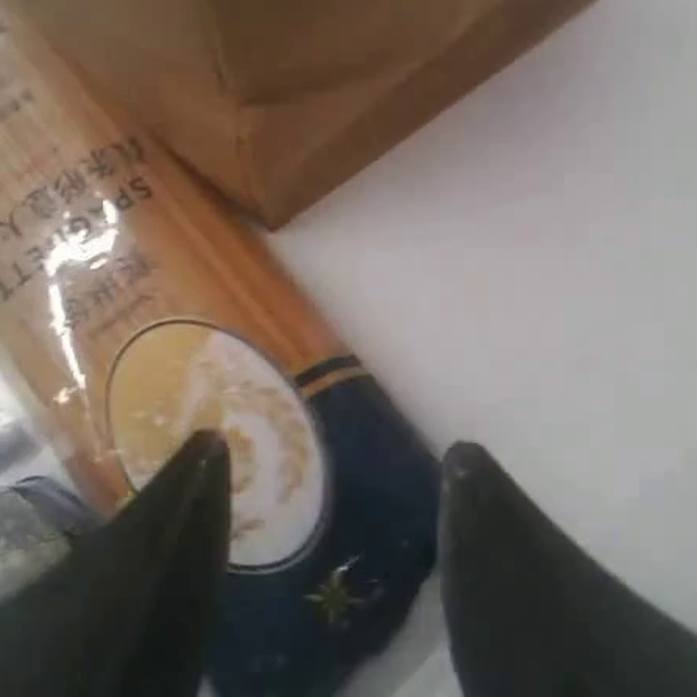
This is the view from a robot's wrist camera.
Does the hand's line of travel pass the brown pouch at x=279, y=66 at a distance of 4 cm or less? no
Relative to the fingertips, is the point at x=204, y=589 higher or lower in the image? lower
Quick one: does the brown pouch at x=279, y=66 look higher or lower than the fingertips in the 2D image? higher
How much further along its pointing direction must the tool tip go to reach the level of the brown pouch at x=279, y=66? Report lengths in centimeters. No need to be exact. 8 cm
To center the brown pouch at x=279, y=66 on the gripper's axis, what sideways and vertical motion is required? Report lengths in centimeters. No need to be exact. left by 1 cm, then up by 6 cm
